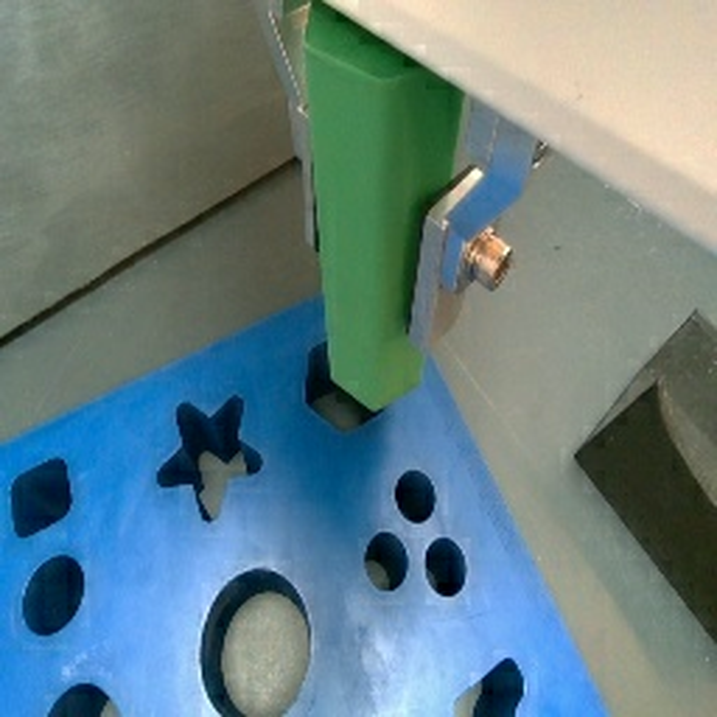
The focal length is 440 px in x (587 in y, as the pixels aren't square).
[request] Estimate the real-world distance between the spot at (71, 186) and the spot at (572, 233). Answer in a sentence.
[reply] Going straight from the spot at (71, 186) to the spot at (572, 233) covers 13.9 in.
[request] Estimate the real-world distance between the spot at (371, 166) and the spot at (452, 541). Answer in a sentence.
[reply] Going straight from the spot at (371, 166) to the spot at (452, 541) covers 5.4 in.
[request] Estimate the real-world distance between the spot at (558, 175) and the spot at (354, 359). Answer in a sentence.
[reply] Going straight from the spot at (558, 175) to the spot at (354, 359) covers 11.7 in.
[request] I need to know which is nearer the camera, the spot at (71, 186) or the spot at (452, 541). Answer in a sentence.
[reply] Checking the spot at (71, 186) against the spot at (452, 541), the one with less depth is the spot at (452, 541).
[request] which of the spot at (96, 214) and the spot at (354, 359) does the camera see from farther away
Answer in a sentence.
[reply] In this photo, of the spot at (96, 214) and the spot at (354, 359), the more distant one is the spot at (96, 214).
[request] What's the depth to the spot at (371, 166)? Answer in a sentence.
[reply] The scene depth at the spot at (371, 166) is 4.2 in.
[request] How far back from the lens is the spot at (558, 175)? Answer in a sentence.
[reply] The distance from the camera to the spot at (558, 175) is 14.4 in.
